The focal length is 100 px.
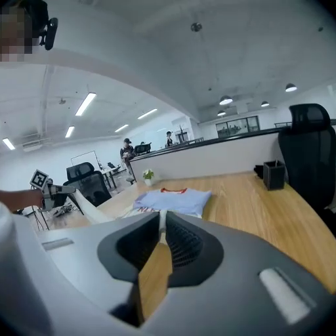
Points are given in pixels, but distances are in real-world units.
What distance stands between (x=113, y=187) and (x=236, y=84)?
747.4cm

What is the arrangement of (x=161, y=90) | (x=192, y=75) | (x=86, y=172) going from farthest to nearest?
(x=192, y=75) > (x=161, y=90) > (x=86, y=172)

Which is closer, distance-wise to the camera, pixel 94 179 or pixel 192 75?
pixel 94 179

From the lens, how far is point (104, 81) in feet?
7.006

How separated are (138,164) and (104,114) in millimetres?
5026

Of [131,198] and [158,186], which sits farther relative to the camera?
[158,186]

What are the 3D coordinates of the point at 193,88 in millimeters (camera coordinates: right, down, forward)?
(1198, -3569, 3642)

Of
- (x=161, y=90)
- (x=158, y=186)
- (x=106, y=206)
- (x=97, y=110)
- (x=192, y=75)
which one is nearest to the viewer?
(x=106, y=206)

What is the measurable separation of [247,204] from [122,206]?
68.8 cm

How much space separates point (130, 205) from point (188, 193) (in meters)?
0.349

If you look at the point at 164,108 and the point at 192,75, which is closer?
the point at 192,75

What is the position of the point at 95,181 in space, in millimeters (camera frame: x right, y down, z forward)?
(-902, 185, 1075)

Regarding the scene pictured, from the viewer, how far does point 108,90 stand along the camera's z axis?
2.636 m

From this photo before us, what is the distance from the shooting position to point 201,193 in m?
0.503

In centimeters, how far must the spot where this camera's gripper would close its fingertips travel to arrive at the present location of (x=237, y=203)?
41.9

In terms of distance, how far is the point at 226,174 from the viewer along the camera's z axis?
0.674 meters

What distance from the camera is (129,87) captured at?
9.699 feet

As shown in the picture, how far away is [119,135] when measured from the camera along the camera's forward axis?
6.240 metres

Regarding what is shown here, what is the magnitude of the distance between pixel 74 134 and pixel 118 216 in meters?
6.264

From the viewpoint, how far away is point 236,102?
4699 mm

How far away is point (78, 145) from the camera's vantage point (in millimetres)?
4154

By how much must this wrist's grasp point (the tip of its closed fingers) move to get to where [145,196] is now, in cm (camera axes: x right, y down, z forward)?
(-13.9, 14.2, 53.0)

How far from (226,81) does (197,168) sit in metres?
5.140

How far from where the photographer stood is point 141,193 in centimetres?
73.3

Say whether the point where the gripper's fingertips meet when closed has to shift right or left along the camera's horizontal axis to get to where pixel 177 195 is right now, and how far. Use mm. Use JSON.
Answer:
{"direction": "right", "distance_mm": 66}

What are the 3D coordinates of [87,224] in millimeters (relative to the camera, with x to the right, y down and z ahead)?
(-460, 335, 432)

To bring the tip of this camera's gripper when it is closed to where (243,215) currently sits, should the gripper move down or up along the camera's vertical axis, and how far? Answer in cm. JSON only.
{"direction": "down", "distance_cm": 12.8}
